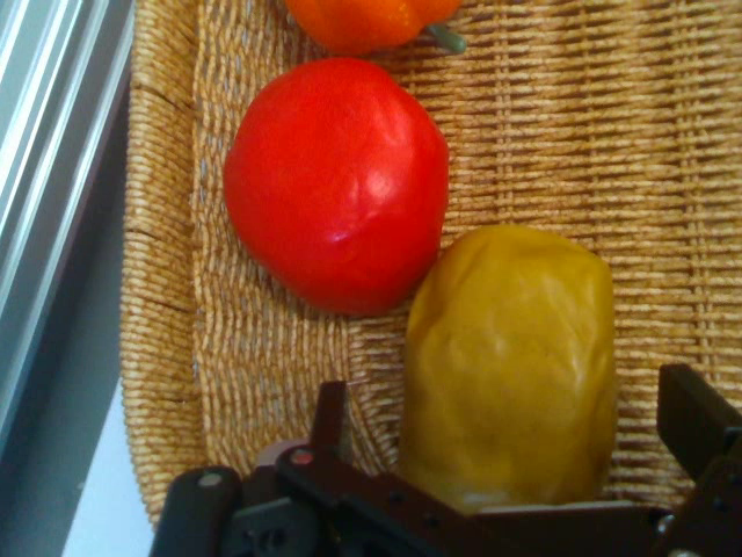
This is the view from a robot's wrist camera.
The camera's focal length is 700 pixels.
From where the picture was taken, the glossy red round tomato-like vegetable is about 7.8 inches away.
The photo places the dull yellow bell pepper at a depth of 7.2 inches.
The glossy red round tomato-like vegetable measures 2.9 inches across.
The Euclidean distance from the dull yellow bell pepper at pixel [510, 359] to the glossy red round tomato-like vegetable at pixel [337, 186] measures 2.7 inches.
